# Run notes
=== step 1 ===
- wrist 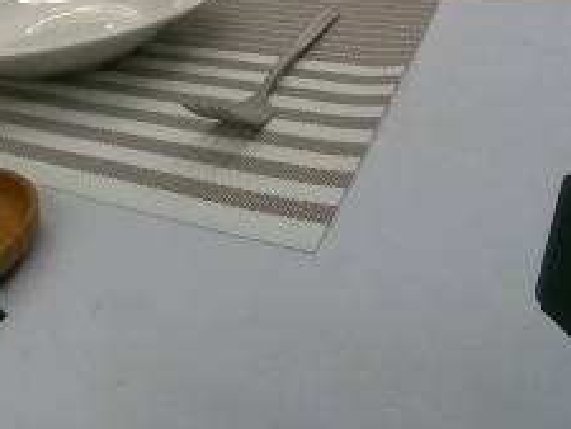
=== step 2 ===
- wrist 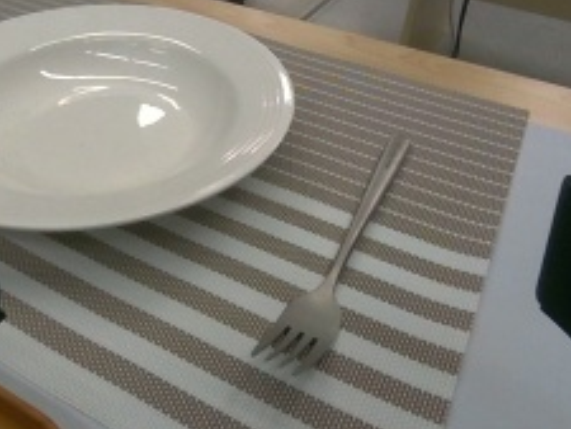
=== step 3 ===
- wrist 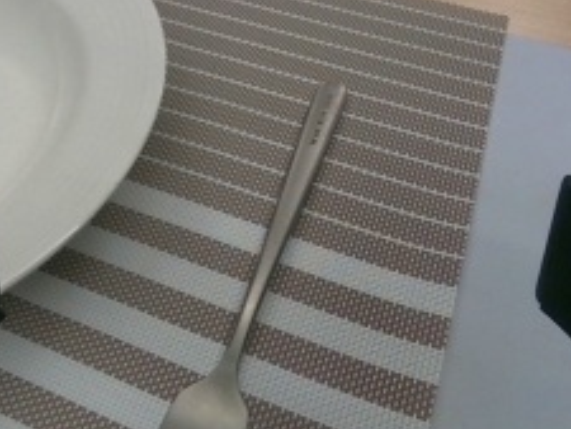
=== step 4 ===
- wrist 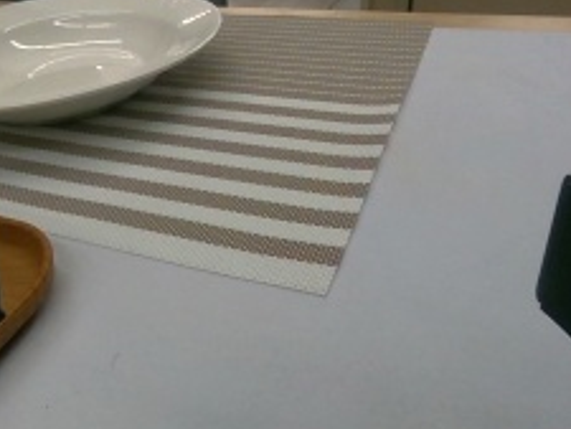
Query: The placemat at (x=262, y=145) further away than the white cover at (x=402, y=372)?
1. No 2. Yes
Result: 2. Yes
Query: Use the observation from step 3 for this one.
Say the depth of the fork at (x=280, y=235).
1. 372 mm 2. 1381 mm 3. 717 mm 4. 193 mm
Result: 4. 193 mm
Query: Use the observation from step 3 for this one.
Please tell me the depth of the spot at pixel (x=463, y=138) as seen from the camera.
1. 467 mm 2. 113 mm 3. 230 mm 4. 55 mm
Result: 3. 230 mm
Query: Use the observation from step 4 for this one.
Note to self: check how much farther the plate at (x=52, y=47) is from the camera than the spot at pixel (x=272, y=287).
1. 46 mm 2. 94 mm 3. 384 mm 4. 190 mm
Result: 4. 190 mm
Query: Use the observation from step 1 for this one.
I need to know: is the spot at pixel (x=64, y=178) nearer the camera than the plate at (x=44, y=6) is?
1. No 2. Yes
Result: 2. Yes
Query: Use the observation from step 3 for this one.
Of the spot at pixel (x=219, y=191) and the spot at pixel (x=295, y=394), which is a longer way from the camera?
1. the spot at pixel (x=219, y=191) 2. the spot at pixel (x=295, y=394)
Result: 1. the spot at pixel (x=219, y=191)
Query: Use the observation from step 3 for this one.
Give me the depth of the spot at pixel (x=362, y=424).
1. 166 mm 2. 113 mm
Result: 1. 166 mm
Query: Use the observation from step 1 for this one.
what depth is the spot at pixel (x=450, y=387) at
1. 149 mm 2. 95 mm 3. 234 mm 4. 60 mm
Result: 1. 149 mm
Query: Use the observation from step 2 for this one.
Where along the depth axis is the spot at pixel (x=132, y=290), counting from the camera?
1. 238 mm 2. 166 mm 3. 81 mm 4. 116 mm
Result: 1. 238 mm
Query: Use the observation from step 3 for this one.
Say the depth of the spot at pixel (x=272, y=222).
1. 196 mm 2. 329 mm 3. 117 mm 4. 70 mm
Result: 1. 196 mm
